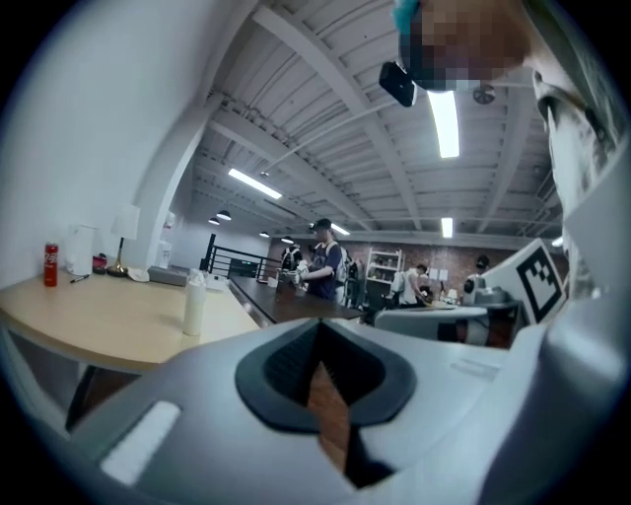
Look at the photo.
The z-distance from the camera to the cup at (194, 304) is 0.4 m.
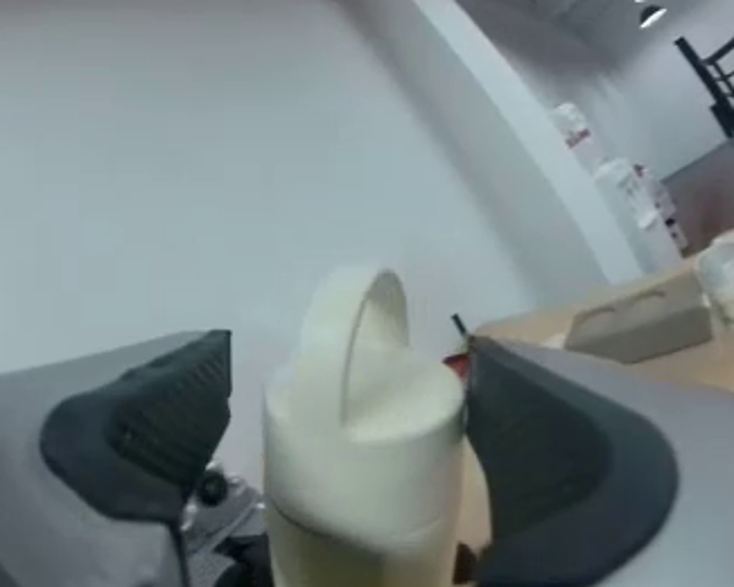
The z-distance from the camera to pixel (437, 100) is 1.3 m.
